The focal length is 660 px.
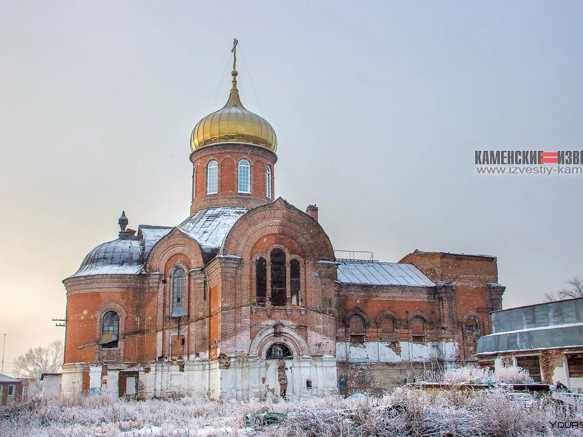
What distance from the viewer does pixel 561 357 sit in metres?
20.1

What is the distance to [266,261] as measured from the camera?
23.5m

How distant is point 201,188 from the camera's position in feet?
94.3

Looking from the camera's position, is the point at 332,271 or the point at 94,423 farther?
the point at 332,271

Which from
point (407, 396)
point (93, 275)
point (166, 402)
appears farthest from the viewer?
point (93, 275)

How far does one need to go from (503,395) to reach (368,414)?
8.73ft

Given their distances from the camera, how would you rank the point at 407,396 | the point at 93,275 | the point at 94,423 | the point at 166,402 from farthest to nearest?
the point at 93,275, the point at 166,402, the point at 94,423, the point at 407,396

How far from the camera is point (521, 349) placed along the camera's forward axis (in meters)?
21.8

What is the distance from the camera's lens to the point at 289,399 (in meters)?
21.5

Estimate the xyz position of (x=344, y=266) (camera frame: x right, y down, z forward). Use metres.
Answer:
(2.36, 2.14, 29.33)

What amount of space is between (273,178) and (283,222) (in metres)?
5.94

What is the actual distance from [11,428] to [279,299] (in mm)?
10583

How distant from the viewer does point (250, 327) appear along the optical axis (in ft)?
73.6

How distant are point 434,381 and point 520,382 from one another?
3.20 metres

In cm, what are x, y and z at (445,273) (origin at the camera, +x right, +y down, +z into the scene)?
(677, 241, 2903)

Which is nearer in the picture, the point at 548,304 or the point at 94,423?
the point at 94,423

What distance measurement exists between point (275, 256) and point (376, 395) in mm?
6574

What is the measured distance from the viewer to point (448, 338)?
28.1 metres

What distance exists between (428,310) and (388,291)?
2.09 meters

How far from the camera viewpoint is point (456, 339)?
28.2m

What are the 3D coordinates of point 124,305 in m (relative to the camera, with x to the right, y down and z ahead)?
(-6.37, 3.33, 25.31)

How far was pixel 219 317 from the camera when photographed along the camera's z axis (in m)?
22.3

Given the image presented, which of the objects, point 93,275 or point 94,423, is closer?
point 94,423
